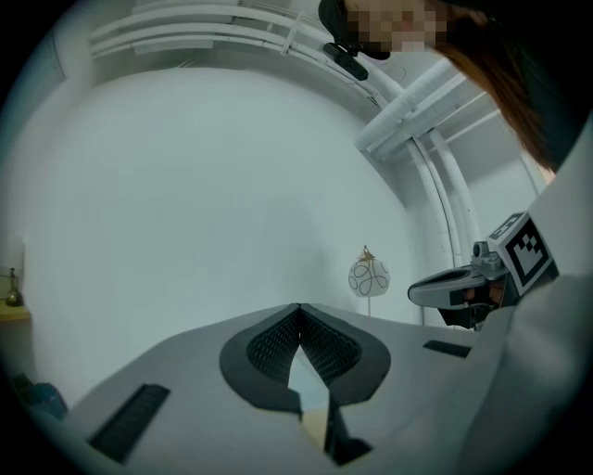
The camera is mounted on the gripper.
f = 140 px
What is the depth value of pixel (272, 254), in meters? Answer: 0.515 meters.
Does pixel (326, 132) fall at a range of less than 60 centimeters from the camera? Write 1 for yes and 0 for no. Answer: 0
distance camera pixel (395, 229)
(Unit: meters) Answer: 0.895 meters.
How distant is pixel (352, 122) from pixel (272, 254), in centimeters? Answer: 141.2 centimeters.
